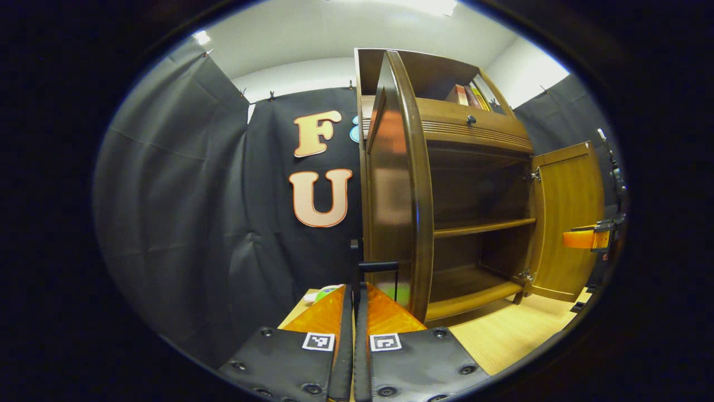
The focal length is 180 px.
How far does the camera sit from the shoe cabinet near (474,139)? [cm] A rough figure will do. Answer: I'd say 36 cm.
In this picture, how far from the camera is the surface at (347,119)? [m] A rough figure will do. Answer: Somewhere near 0.90 m.
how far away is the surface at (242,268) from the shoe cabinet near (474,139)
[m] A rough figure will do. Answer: It comes to 1.06 m.
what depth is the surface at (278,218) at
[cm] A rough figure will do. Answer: Approximately 91 cm.
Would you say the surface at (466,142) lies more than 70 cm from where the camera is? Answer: No
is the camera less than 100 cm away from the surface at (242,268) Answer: Yes
